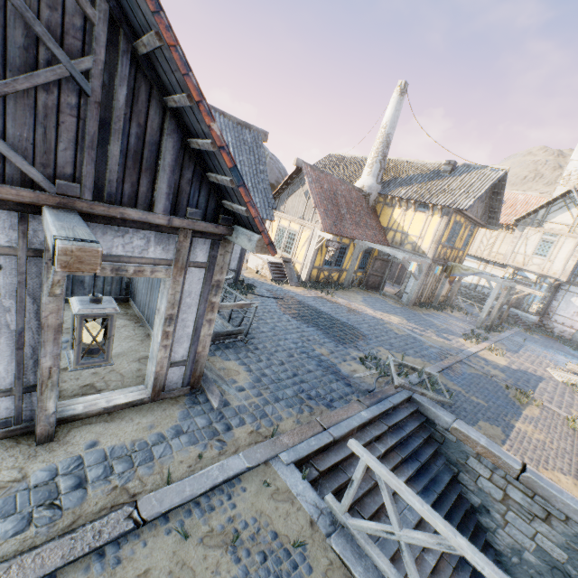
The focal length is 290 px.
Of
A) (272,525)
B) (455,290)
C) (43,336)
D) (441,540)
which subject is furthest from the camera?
(455,290)

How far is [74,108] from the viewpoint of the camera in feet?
8.87

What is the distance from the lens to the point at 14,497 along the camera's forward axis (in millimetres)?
3064

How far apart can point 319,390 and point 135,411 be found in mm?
3662

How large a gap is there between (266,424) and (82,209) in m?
4.19

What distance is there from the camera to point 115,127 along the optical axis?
9.58 feet

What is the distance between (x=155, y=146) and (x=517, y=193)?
101 ft

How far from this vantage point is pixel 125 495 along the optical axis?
338 centimetres

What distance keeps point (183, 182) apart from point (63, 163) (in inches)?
46.5

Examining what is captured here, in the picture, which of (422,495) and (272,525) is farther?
(422,495)

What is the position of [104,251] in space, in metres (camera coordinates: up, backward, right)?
(0.46, -3.55, -2.27)

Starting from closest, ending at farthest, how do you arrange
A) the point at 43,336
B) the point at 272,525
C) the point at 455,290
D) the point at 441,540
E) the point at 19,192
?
the point at 19,192
the point at 441,540
the point at 43,336
the point at 272,525
the point at 455,290

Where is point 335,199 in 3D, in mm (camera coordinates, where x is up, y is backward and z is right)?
(4861, -15633, 2516)

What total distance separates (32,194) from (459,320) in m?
19.8

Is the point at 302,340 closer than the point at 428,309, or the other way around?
the point at 302,340

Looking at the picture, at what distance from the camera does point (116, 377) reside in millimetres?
5102

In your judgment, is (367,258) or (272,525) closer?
(272,525)

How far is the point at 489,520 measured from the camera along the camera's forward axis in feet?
20.6

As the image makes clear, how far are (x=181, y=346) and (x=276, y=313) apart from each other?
551cm

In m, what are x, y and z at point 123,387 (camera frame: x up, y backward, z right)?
(-1.69, -4.93, -2.83)

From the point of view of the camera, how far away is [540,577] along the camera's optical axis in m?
5.67

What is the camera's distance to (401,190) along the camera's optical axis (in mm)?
17750

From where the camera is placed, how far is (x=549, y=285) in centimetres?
2070
